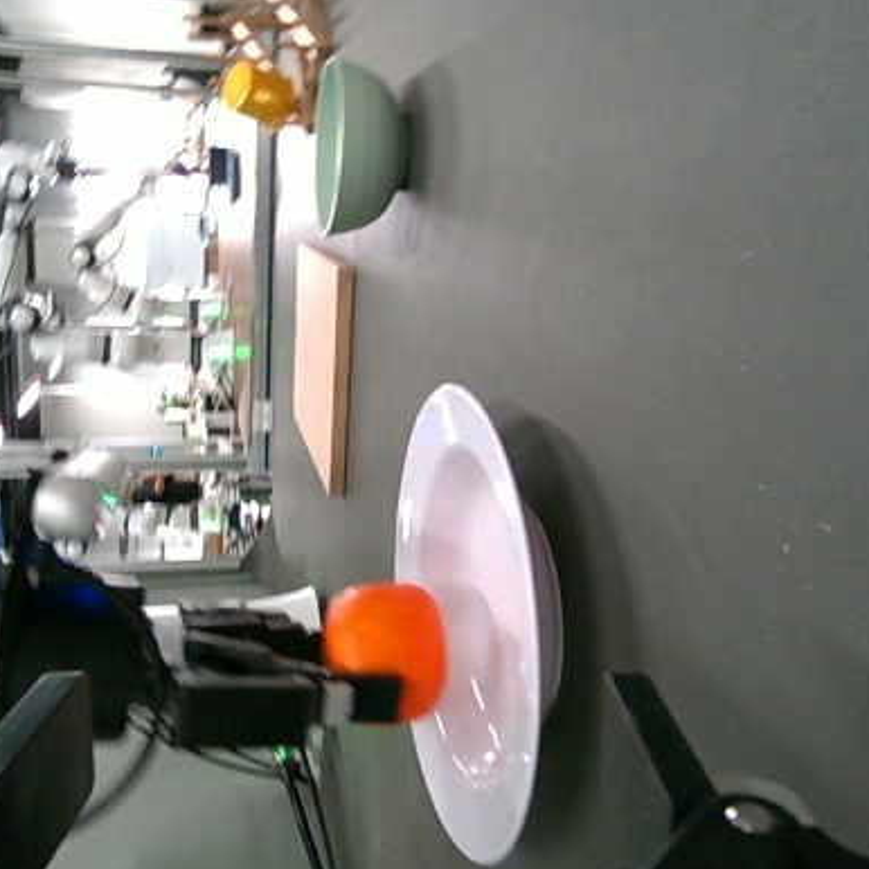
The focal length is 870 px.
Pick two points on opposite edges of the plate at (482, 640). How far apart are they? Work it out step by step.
True size ≈ 20.3 cm
Opposite edges: (453, 387), (505, 859)
Size in pixels = √((505 - 453)² + (859 - 387)²) = 475 px
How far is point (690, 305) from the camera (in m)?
0.284
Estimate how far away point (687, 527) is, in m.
0.284
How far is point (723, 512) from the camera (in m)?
0.266
